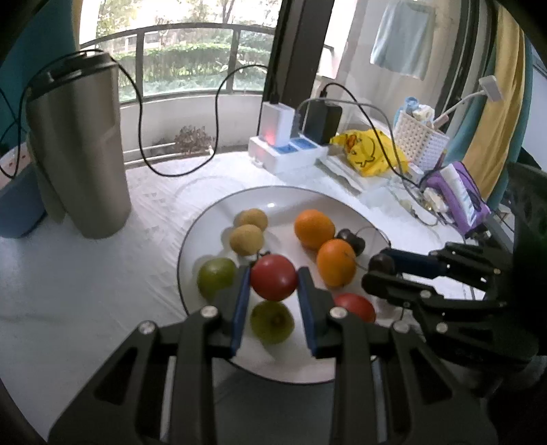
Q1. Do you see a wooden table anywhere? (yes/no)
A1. No.

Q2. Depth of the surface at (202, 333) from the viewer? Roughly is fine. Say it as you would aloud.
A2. Sixty-four millimetres.

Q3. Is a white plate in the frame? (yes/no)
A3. Yes.

